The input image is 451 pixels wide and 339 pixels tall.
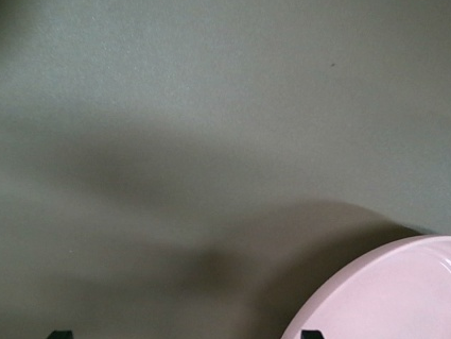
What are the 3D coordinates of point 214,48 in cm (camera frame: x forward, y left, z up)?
(23.7, 0.6, 6.9)

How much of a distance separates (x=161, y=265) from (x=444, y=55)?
225mm

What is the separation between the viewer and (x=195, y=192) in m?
0.248

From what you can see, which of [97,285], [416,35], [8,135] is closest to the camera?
[8,135]

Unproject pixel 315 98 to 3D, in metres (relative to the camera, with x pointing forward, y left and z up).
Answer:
(0.256, -0.055, 0.043)

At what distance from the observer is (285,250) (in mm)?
269

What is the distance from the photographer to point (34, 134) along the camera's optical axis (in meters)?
0.221

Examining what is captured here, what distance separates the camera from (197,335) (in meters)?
0.264

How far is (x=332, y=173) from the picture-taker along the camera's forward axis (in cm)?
26.7

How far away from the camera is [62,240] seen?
0.234m

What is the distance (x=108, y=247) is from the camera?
0.791 ft

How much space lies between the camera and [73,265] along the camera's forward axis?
0.781 ft

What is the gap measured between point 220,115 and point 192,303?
0.391ft

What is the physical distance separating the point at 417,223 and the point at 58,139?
241 millimetres

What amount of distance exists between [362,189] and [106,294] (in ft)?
0.580

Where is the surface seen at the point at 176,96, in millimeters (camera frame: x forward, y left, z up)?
(236, 28, 42)

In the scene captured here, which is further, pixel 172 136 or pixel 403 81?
pixel 403 81

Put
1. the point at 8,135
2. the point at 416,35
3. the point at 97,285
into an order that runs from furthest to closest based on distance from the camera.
the point at 416,35 > the point at 97,285 > the point at 8,135

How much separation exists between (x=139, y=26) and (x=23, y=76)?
0.067m

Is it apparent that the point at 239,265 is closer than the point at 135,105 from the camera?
No

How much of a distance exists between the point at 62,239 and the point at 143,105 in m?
0.091

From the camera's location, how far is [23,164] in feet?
0.729

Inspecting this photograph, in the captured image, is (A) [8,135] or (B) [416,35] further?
(B) [416,35]
